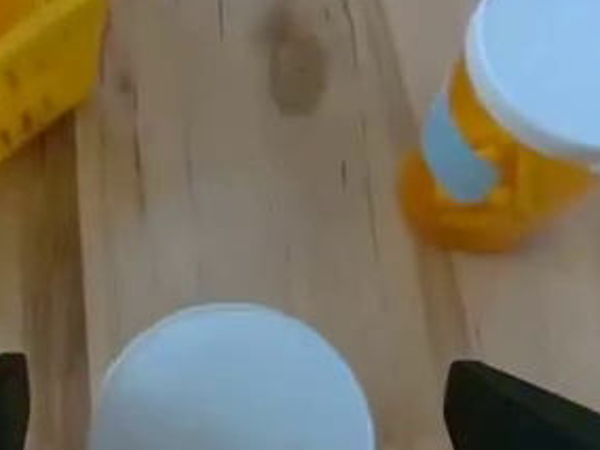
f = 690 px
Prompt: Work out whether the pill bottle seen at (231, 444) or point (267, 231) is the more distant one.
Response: Point (267, 231).

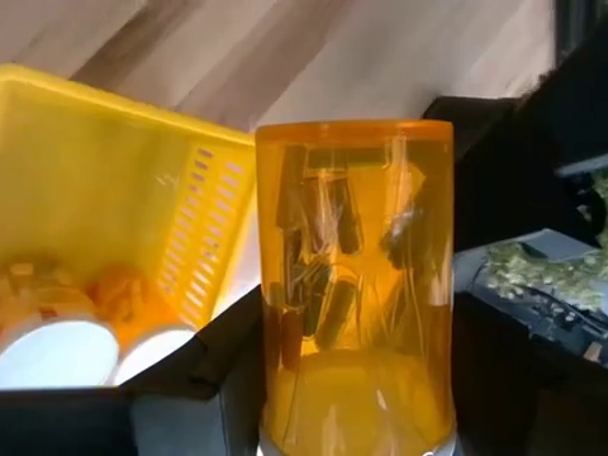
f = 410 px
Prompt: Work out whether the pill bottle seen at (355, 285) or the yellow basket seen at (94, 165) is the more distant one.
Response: The yellow basket.

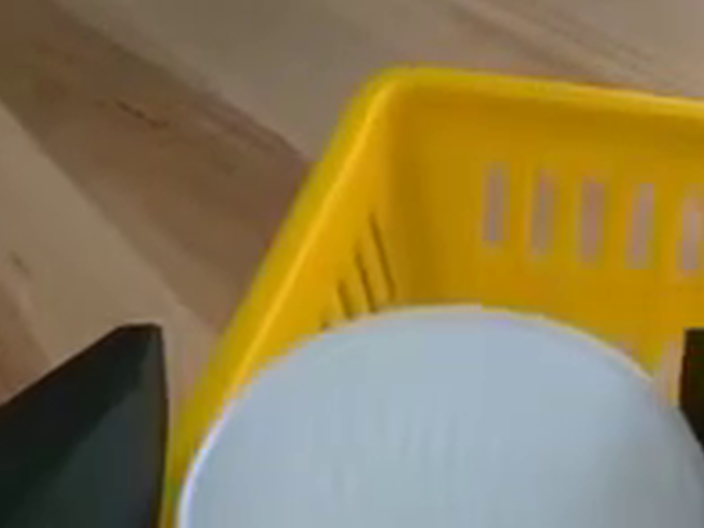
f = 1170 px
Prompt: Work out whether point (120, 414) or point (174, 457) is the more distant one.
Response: Point (174, 457).

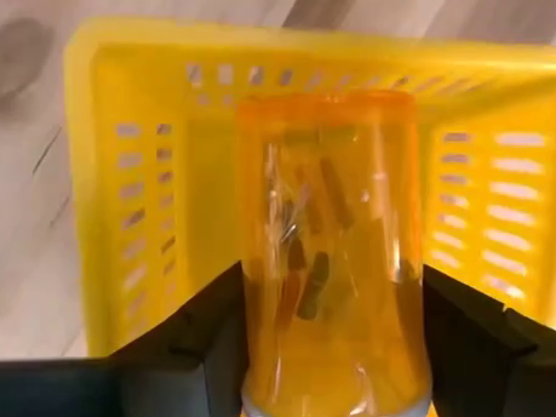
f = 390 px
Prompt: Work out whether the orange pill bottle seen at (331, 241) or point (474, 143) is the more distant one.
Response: Point (474, 143).

